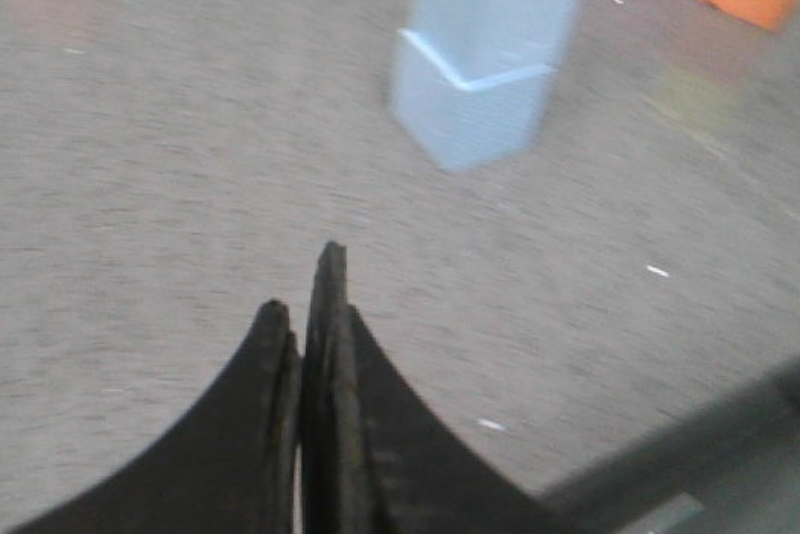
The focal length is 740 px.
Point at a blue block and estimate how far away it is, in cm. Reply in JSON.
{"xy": [469, 122], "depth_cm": 40.8}
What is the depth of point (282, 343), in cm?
10.7
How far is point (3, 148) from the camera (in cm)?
41.9
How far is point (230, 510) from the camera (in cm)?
6.2
